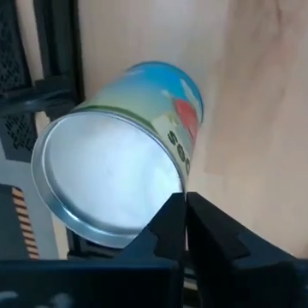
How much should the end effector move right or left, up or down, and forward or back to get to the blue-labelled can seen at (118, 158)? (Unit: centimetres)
Looks like 2.7 cm left, 1.6 cm up and 1.1 cm forward.
